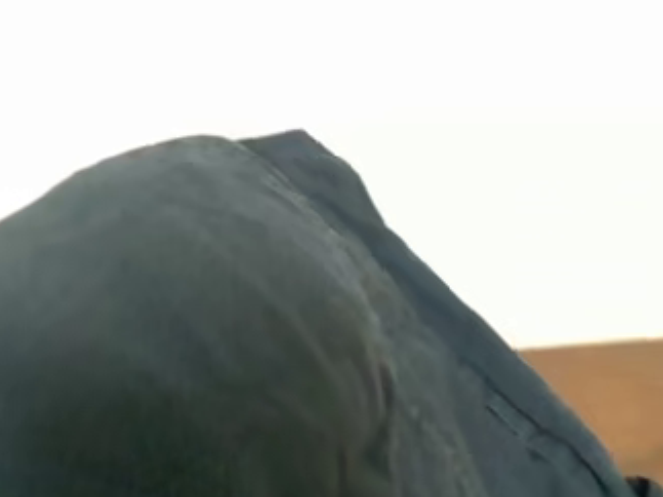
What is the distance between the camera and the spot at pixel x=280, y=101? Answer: 26.3 cm.
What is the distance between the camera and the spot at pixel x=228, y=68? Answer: 25.3 cm.
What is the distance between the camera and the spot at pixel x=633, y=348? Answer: 36.5 cm.
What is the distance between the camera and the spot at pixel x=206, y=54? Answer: 24.9 cm.
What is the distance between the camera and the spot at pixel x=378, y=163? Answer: 28.3 cm.
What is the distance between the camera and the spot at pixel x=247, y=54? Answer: 25.1 cm.
